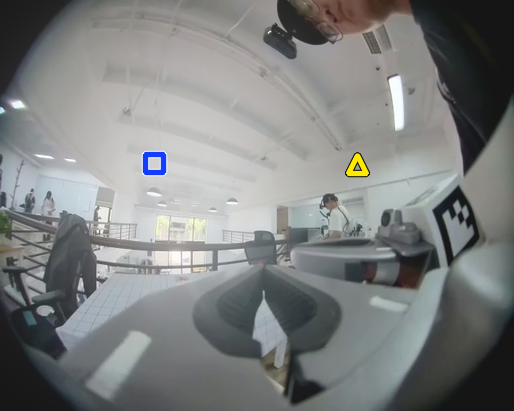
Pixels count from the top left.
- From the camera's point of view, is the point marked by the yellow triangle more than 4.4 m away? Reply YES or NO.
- NO.
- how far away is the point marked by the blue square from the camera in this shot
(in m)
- 3.22 m.
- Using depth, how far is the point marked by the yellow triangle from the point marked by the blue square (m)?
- 6.13 m.
